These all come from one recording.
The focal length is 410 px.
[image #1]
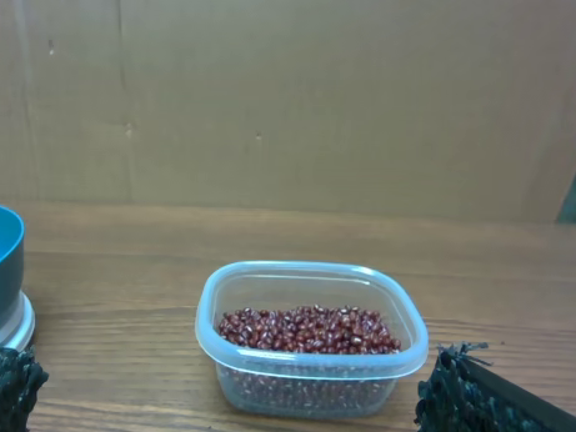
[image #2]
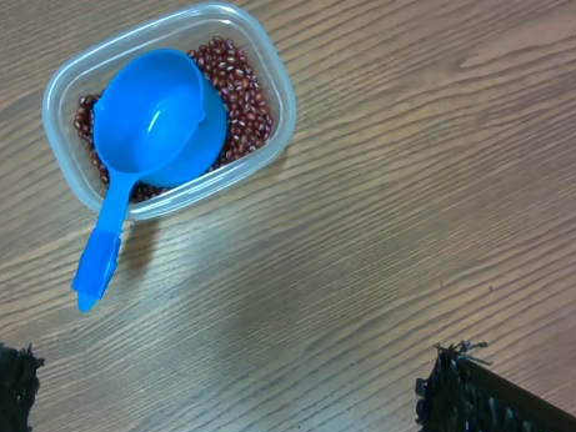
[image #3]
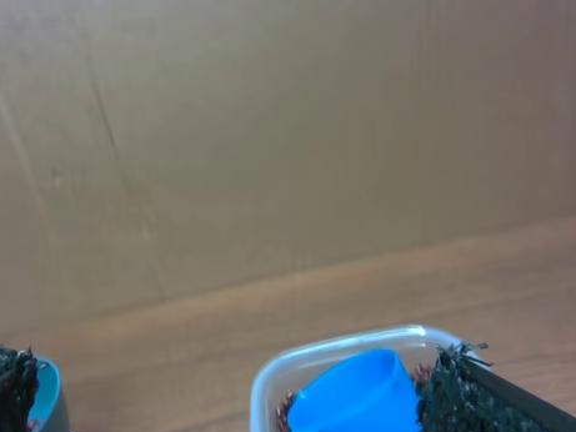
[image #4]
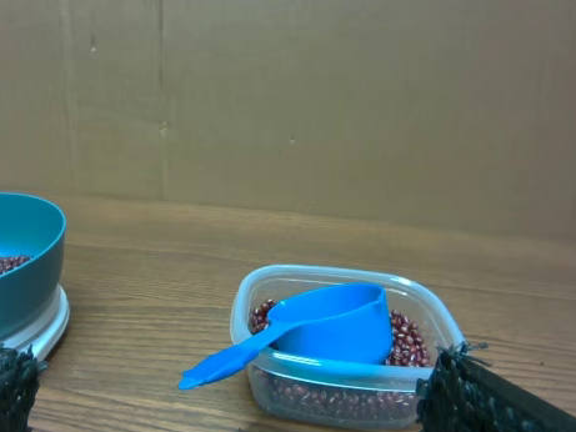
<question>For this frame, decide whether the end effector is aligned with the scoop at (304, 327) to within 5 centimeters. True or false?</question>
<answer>false</answer>
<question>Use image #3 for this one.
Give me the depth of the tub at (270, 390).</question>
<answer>about 30.5 centimeters</answer>
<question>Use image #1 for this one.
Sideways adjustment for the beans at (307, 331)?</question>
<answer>right: 5.4 centimeters</answer>
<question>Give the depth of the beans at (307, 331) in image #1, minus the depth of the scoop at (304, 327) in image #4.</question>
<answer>5.1 centimeters</answer>
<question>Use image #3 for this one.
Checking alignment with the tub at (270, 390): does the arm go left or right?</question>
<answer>right</answer>
